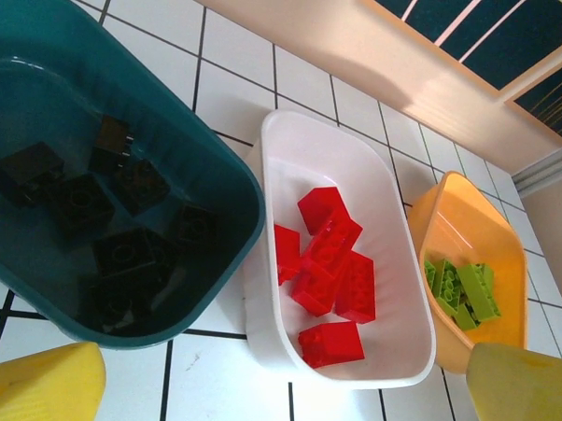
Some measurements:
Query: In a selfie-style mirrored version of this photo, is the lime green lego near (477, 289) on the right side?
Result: No.
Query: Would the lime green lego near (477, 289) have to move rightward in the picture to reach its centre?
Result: No.
